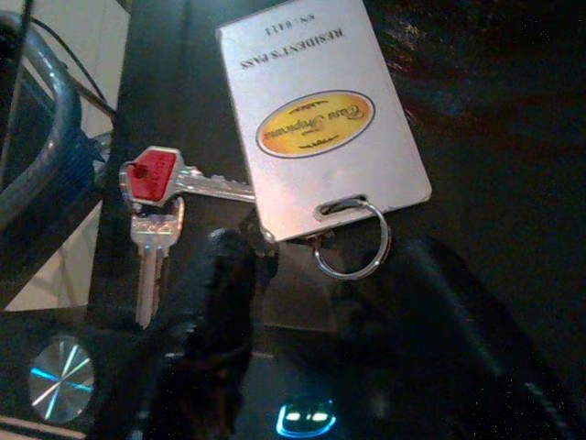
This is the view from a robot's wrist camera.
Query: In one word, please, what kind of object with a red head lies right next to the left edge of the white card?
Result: Key
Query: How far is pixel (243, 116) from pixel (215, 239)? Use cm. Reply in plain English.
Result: It's about 4.4 centimetres.
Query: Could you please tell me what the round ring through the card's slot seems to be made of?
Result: Shiny metal
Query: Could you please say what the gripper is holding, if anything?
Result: The gripper does not appear to be holding anything.
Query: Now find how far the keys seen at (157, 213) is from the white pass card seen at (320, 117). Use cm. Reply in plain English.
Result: Approximately 6.6 centimetres.
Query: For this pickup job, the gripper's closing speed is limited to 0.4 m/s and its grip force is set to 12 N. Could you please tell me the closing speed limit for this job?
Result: 0.4 m/s
